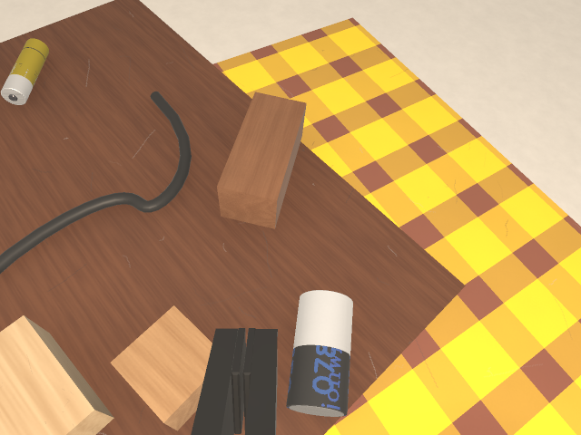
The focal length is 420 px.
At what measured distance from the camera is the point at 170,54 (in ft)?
1.017

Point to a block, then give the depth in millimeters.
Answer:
(44,387), 164 millimeters

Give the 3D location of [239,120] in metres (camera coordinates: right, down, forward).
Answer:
(-0.034, -0.064, 0.280)

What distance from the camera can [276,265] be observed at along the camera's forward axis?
8.93 inches

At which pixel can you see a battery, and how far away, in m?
(321, 354), 0.178 m

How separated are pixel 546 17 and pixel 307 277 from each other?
223.6cm

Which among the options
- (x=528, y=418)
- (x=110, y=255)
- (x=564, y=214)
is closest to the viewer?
(x=528, y=418)

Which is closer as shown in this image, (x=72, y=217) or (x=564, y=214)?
(x=72, y=217)

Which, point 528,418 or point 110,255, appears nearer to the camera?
point 528,418

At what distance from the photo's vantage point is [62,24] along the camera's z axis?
31.9 cm

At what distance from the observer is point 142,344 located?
0.169 metres

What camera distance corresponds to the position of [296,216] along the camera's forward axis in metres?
0.244

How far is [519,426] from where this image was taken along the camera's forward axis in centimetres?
19.3

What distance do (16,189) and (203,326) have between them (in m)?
0.138

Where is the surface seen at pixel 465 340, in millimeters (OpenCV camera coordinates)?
(89, 62, 213)

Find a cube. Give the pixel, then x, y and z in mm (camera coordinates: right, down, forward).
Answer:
[167,367], at (-48, 59, 165)

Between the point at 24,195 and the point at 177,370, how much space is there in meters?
0.149

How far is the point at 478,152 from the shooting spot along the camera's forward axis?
281 mm

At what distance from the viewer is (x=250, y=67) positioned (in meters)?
0.310

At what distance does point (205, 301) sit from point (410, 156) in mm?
160
